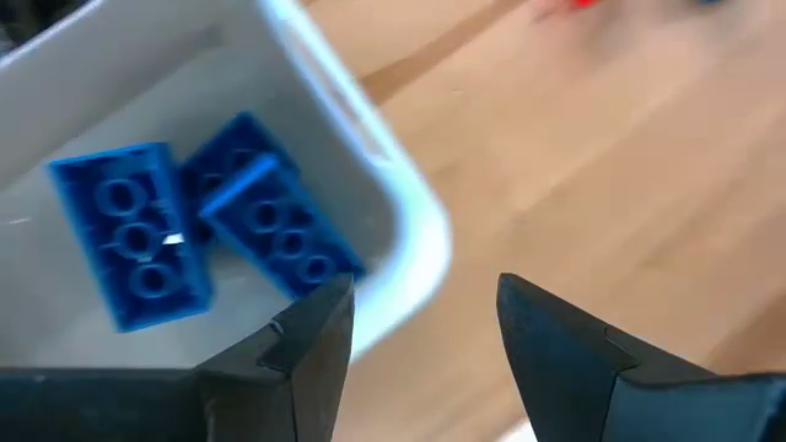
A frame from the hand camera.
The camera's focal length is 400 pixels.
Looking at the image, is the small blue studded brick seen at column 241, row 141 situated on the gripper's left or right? left
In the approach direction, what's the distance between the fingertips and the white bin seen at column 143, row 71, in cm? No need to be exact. around 9 centimeters
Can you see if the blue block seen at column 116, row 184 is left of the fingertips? yes
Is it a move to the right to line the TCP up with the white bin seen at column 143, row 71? no
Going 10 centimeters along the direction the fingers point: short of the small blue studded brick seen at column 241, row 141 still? no
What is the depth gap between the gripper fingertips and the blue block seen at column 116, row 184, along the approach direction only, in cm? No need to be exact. around 4 centimeters
